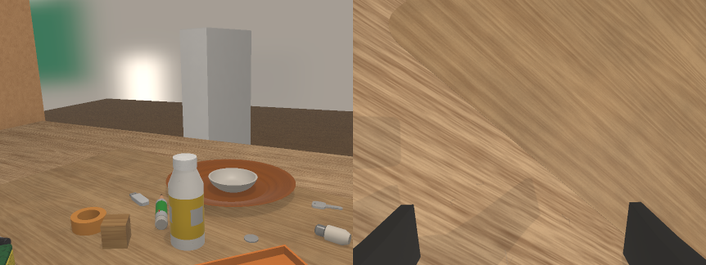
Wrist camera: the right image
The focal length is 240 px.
The camera's distance to point [556, 27] comes out to 186 mm.
In this image, the depth of point [393, 0] is roughly 152 mm.
The camera's distance to point [657, 158] is greater than its distance to point [430, 173] by 53 mm.
Point [695, 109] sits 216 mm from the camera.
